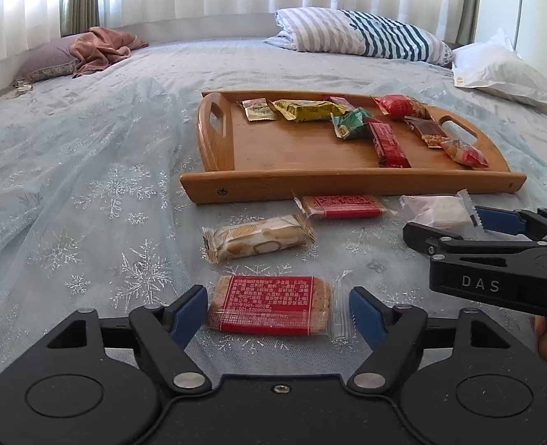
Q: Checking: how far is the red cracker pack at [270, 305] from my camera right now? No need to be exact.
A: About 6 inches
Q: Which object has the greater depth, the white pack at [438, 211] or the white bag at [506, 71]?
A: The white bag
Q: What's the depth of the surface at [212, 173] in this frame? No need to be exact.
A: About 9 inches
Q: distance camera the beige nougat bar at [256, 237]
No need to be exact.
A: About 8 inches
Q: What's the range from the camera to the flat red pack at [341, 206]? No need to be exact.
A: About 9 inches
Q: Please verify whether the lens is less than 10 inches from the surface at [179, 107]. Answer yes or no.
A: No
Q: Between the striped pillow at [361, 37] and the white bag at [506, 71], what's the distance? No need to be exact.
A: About 25 inches
